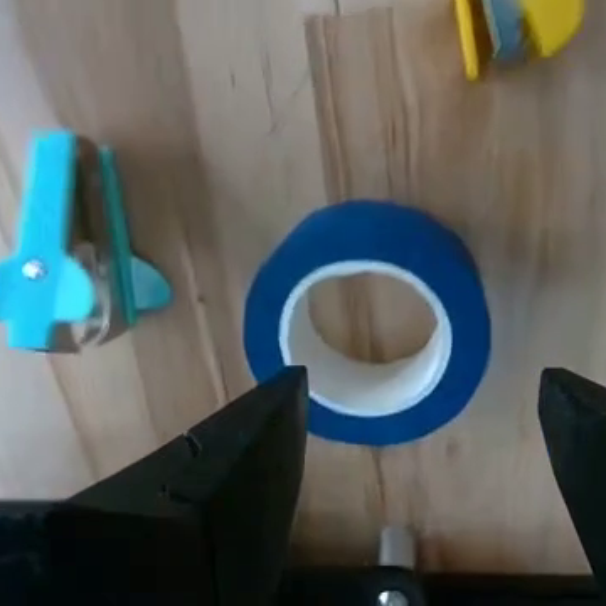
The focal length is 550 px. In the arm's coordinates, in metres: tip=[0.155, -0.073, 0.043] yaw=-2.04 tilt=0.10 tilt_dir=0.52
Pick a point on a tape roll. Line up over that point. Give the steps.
Tape roll: at (381, 404)
Where the gripper would land: (426, 348)
Gap right in the picture ≈ -0.011 m
Gap up in the picture ≈ -0.016 m
Picture right, in the arm's axes = (cos(yaw), sin(yaw)) = (cos(-2.04), sin(-2.04)) = (-0.452, -0.892)
Picture up, in the arm's axes = (-sin(yaw), cos(yaw)) = (0.892, -0.452)
Move = gap right × picture right + gap up × picture up = -0.011 × (-0.452, -0.892) + (-0.016) × (0.892, -0.452) = (-0.009, 0.017) m
New position = tip + move = (0.155, -0.073) + (-0.009, 0.017) = (0.146, -0.056) m
Length of the move = √((-0.009)² + 0.017²) = 0.019 m
Lined up to begin with (within 0.02 m)? 0.019 < 0.02, so yes
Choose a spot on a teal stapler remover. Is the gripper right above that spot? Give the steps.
Teal stapler remover: at (71, 288)
Where the gripper would land: (426, 348)
Gap right in the picture ≈ -0.082 m
Gap up in the picture ≈ 0.019 m
Picture right, in the arm's axes = (cos(yaw), sin(yaw)) = (cos(-2.04), sin(-2.04)) = (-0.452, -0.892)
Picture up, in the arm's axes = (-sin(yaw), cos(yaw)) = (0.892, -0.452)
Move = gap right × picture right + gap up × picture up = -0.082 × (-0.452, -0.892) + 0.019 × (0.892, -0.452) = (0.054, 0.065) m
New position = tip + move = (0.155, -0.073) + (0.054, 0.065) = (0.209, -0.008) m
Length of the move = √(0.054² + 0.065²) = 0.085 m
Lined up (within 0.02 m)? 0.085 ≥ 0.02, so no
